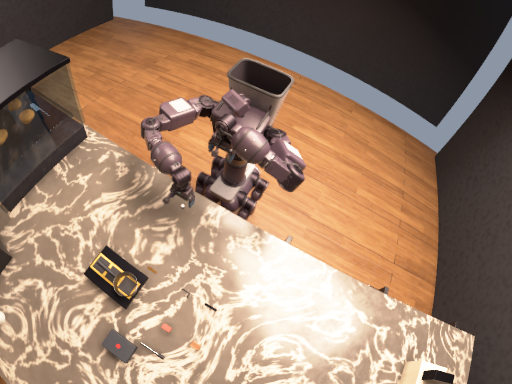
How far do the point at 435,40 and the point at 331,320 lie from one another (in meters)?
5.26

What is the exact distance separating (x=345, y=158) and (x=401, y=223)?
112.8 centimetres

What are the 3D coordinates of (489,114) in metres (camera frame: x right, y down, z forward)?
(3.366, -1.117, 2.497)

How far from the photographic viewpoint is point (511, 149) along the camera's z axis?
1.88 m

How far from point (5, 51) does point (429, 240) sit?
15.152 ft

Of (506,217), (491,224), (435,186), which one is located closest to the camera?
(506,217)

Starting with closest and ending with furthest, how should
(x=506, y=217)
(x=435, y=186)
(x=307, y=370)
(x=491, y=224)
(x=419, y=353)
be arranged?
(x=307, y=370)
(x=419, y=353)
(x=506, y=217)
(x=491, y=224)
(x=435, y=186)

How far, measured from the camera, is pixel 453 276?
7.101 feet

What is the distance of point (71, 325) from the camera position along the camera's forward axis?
2.658 ft

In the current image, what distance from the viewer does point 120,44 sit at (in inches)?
159.43

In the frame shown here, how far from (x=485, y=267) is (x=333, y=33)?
192.84 inches

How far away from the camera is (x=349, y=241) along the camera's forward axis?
99.95 inches

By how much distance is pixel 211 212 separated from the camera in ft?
4.22

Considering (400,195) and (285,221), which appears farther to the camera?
(400,195)

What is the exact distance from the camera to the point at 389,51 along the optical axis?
4.15m

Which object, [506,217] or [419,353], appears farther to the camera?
[506,217]

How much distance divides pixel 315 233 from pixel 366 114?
272.6cm

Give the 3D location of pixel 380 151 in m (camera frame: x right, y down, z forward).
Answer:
(1.888, -0.614, 3.554)

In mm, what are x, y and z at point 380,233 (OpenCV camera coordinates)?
(1424, 475, 2679)

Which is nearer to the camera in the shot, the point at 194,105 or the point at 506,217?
the point at 194,105

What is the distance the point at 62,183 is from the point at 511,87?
484.8 centimetres

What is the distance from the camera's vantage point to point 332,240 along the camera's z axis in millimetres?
2507

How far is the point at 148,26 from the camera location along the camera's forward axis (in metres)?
4.71
